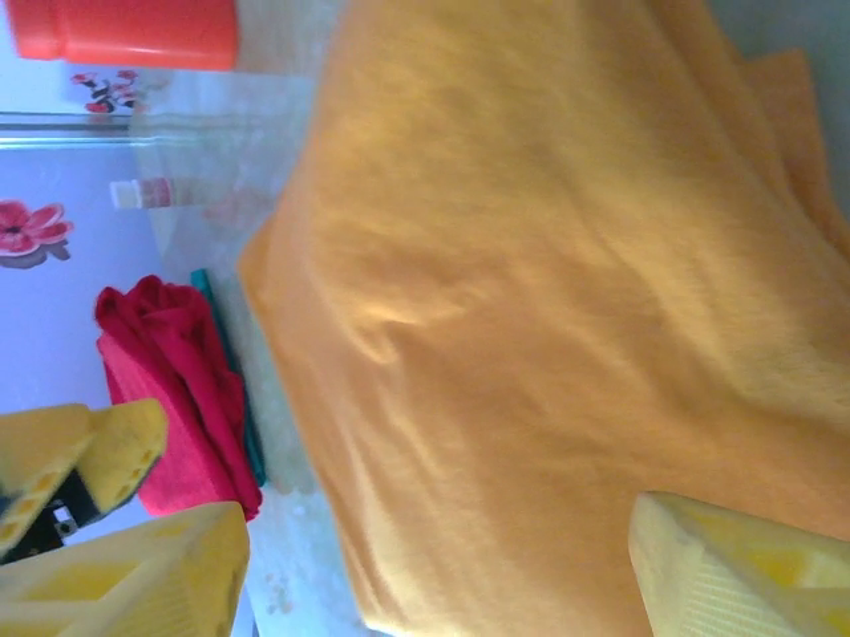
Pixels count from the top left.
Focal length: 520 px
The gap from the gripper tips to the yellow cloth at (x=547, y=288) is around 5.9cm.
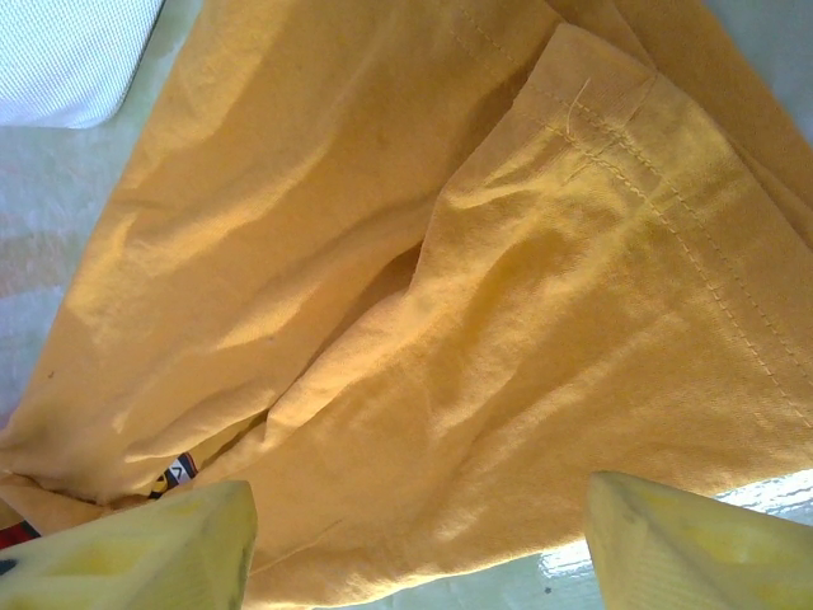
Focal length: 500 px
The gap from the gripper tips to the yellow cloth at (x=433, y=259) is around 7.7cm.
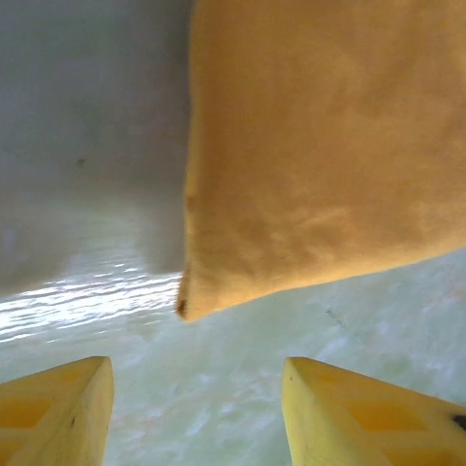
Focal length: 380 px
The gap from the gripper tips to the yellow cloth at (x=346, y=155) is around 7.9cm.
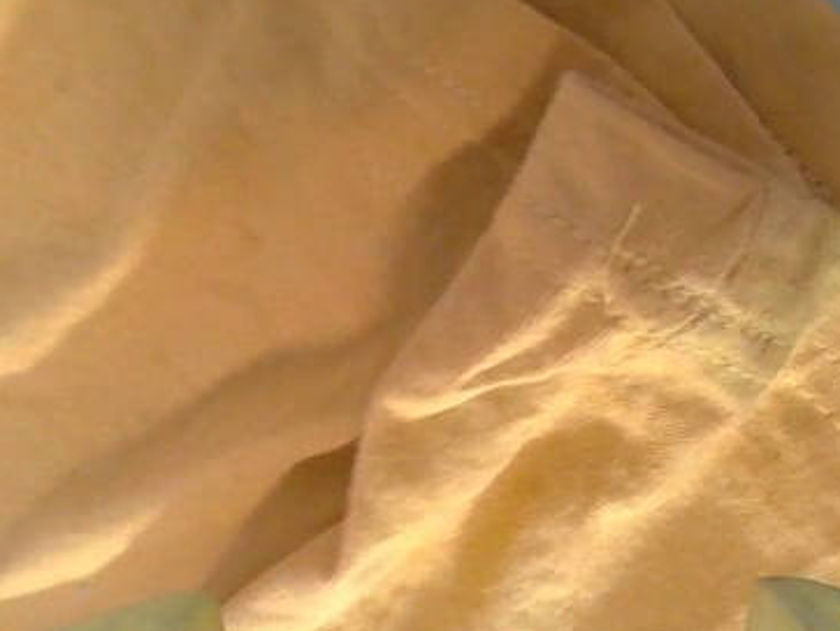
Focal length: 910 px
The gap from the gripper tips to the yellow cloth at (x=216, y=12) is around 10.3cm.
